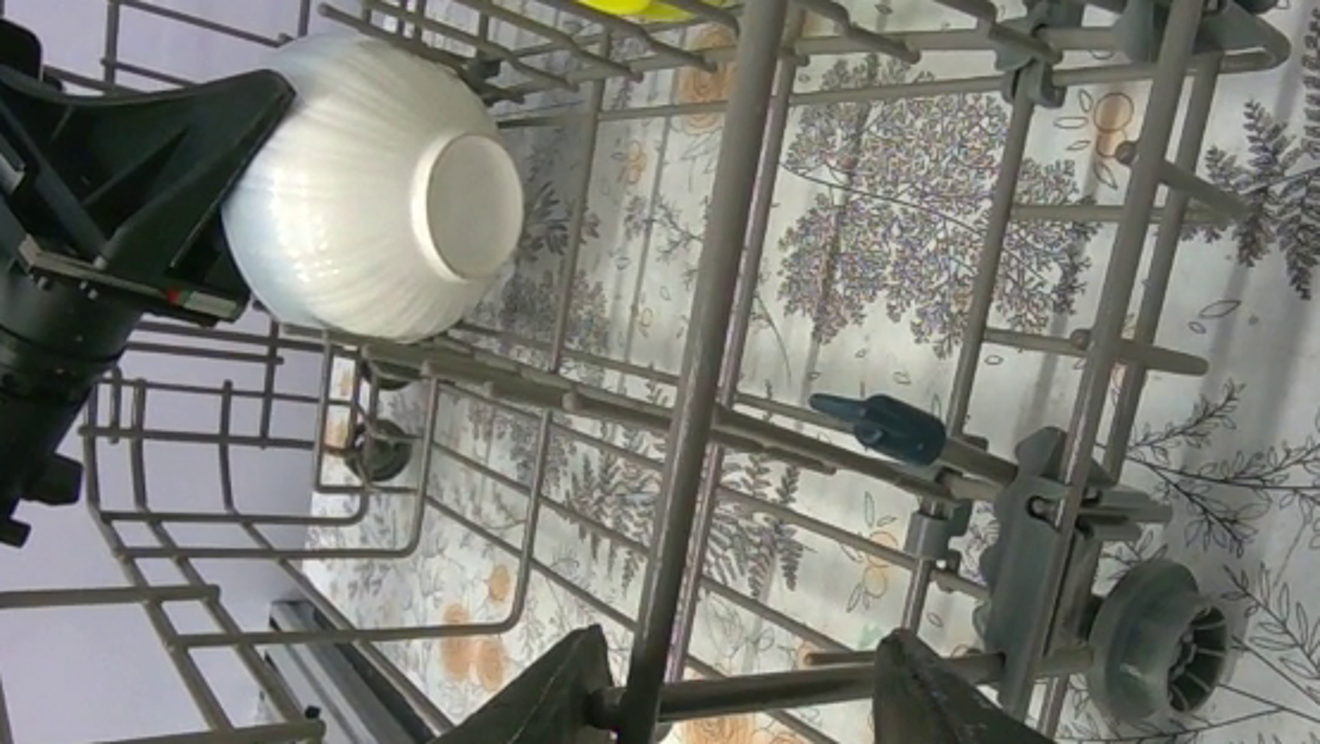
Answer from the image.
Input: How broad is the white bowl at 372,211? Use centimeters. Leave out the unit.
Output: 9.1
